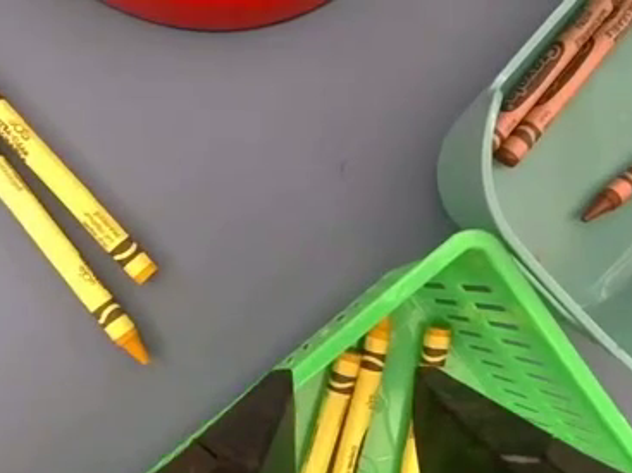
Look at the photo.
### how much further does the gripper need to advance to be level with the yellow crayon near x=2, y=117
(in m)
around 0.078 metres

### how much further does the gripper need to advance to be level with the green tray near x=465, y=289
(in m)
around 0.059 metres

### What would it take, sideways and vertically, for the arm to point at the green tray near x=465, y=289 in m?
right 0.037 metres; up 0.003 metres

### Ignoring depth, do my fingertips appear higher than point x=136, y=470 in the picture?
yes

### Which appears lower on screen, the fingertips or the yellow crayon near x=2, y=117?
the fingertips

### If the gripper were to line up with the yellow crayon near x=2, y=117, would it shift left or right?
left

